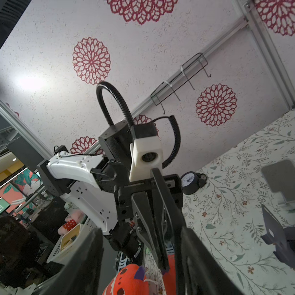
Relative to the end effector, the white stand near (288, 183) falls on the right.
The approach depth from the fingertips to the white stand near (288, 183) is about 0.234 m.
